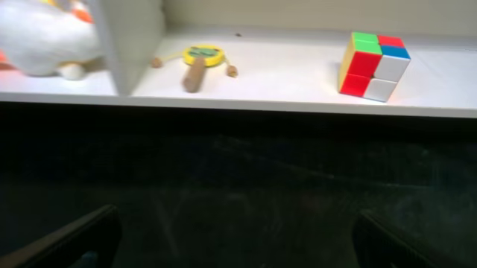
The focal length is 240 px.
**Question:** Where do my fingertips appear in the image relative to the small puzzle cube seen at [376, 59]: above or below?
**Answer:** The fingertips appear below the small puzzle cube seen at [376, 59] in the image.

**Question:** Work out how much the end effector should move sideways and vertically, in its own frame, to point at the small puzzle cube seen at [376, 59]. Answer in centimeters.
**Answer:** You'd move 12.9 centimeters to the right and 2.9 centimeters up.

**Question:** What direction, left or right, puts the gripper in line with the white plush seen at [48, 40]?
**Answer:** The white plush seen at [48, 40]? left.

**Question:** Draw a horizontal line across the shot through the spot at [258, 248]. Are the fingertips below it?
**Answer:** No.

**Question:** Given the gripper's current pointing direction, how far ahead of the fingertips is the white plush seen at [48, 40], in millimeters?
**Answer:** The white plush seen at [48, 40]: 172 millimeters.

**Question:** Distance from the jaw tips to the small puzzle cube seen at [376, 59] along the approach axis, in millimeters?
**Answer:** Close to 167 millimeters.

